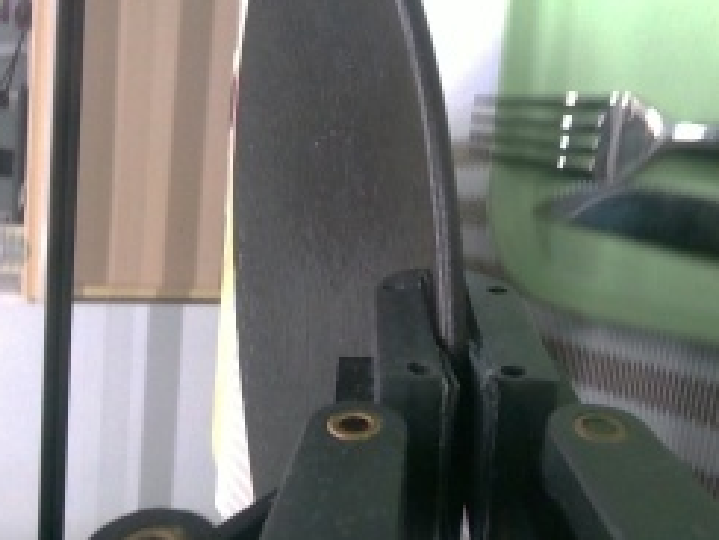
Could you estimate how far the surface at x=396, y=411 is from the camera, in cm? That's 8 centimeters.
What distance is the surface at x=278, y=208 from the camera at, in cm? 21 centimeters.
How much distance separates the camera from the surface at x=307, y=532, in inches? About 2 inches.
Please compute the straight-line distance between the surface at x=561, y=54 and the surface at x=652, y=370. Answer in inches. 4 inches or so.
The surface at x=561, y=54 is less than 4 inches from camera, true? no
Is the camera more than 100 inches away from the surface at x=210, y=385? no
